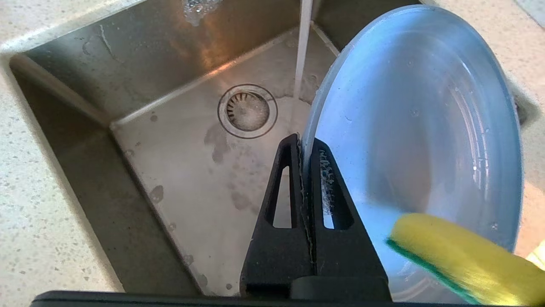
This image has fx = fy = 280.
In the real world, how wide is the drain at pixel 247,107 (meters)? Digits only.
0.116
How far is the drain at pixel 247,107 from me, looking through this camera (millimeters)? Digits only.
546
